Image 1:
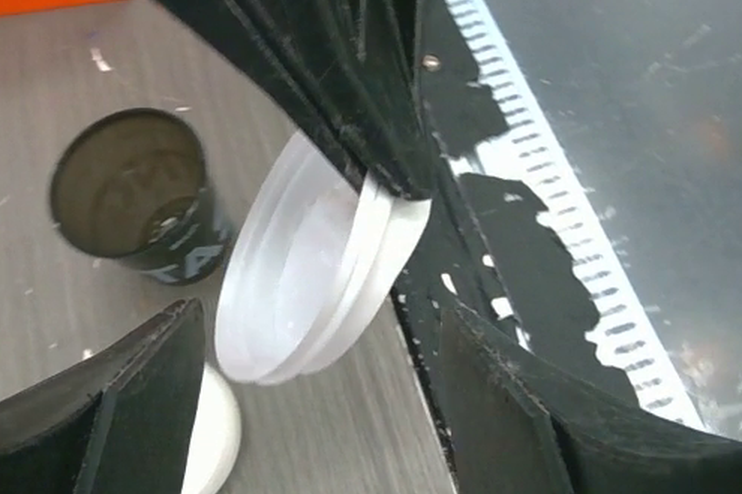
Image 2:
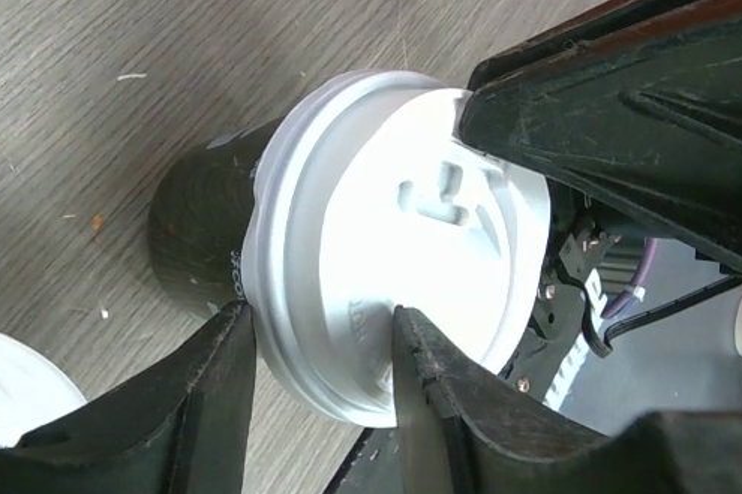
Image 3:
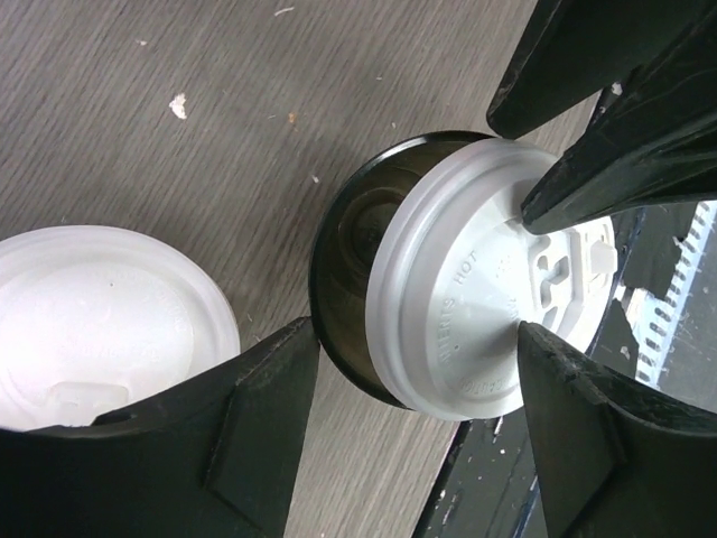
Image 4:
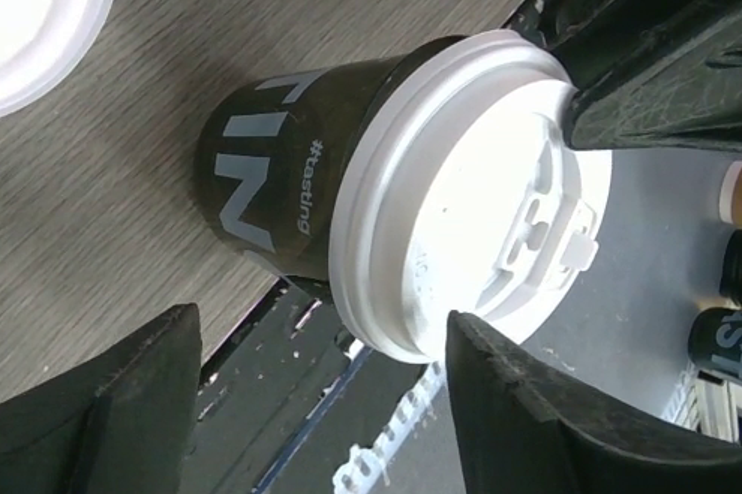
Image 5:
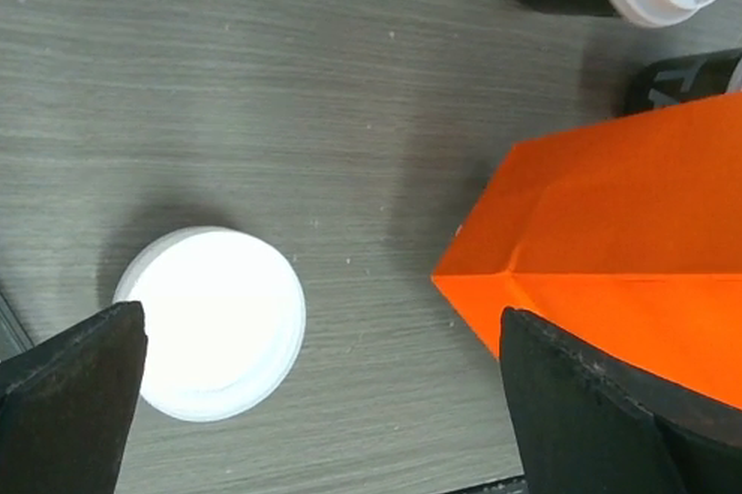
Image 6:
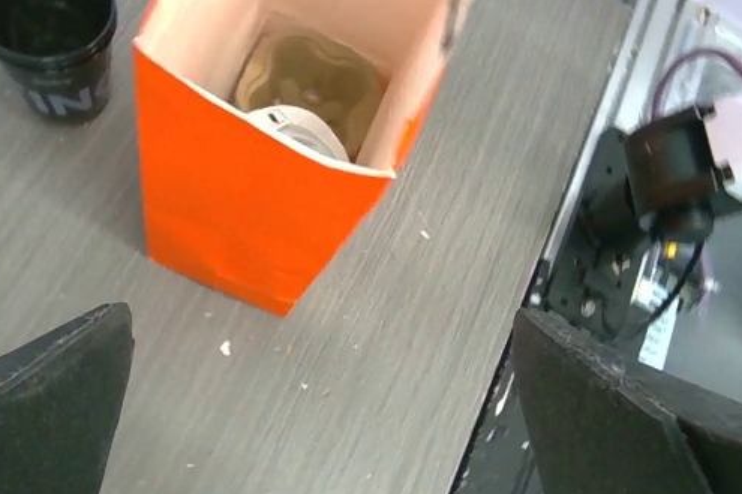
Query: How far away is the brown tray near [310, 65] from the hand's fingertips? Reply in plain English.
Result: Measured at the fingertips, my distance to the brown tray near [310, 65] is 406 millimeters.
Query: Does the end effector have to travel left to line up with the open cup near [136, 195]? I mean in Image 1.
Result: yes
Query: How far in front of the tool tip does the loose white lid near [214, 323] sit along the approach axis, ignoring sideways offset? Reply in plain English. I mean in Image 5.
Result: The gripper's remaining advance to be level with the loose white lid near [214, 323] is 91 millimeters.
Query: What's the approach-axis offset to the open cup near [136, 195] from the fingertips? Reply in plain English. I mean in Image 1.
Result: Only counting the approach direction, the open cup near [136, 195] is forward of the fingertip plane by 204 millimeters.
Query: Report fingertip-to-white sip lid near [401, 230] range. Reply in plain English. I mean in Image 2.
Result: Straight-line range from the fingertips to the white sip lid near [401, 230]: 27 millimeters.
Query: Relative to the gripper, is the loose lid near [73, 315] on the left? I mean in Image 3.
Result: yes
